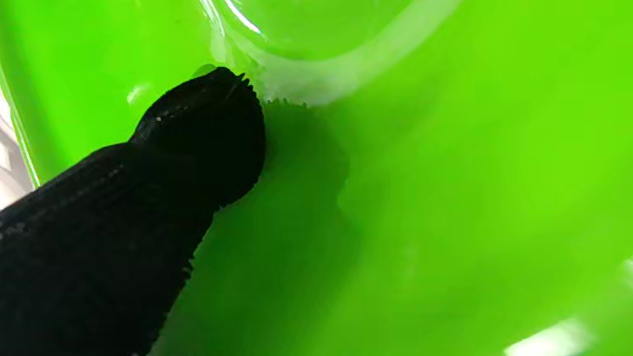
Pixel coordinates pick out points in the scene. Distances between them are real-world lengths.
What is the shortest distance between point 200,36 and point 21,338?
0.10 metres

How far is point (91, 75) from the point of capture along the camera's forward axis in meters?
0.13

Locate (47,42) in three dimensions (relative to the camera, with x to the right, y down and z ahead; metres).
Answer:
(-0.079, -0.040, 0.130)

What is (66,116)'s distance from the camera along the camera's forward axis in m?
0.13

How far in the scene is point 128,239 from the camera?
64 millimetres

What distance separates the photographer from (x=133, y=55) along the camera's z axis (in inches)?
5.39

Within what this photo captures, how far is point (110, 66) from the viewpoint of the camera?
0.14 meters

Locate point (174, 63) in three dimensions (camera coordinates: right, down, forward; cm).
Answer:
(-4.4, -3.5, 13.9)

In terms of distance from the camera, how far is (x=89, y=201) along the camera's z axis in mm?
63

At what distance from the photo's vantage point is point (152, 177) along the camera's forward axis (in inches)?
2.77

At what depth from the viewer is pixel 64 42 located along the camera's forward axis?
0.431ft

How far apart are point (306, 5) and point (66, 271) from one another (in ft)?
0.30

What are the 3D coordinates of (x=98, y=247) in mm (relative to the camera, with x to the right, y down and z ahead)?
(-29, 9, 61)

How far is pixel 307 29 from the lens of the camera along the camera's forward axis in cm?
12.3

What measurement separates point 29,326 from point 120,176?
0.91 inches
